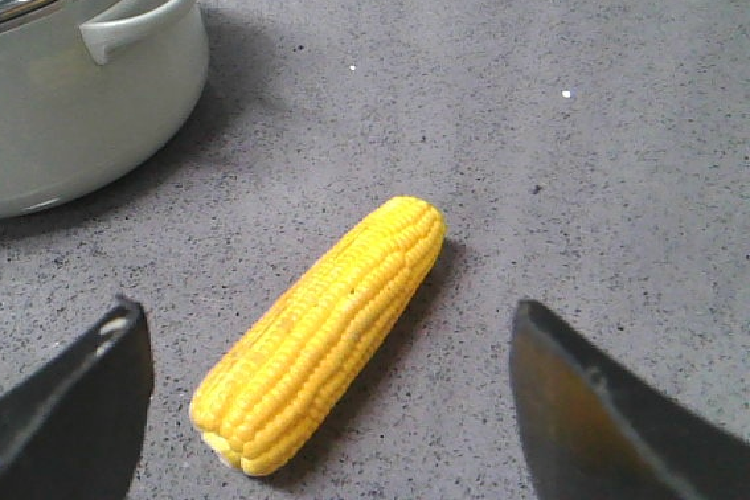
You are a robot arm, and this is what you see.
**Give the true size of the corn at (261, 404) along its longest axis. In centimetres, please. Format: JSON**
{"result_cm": 15.2}

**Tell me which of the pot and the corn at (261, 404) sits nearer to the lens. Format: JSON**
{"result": "corn"}

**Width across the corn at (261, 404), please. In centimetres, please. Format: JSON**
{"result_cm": 4.7}

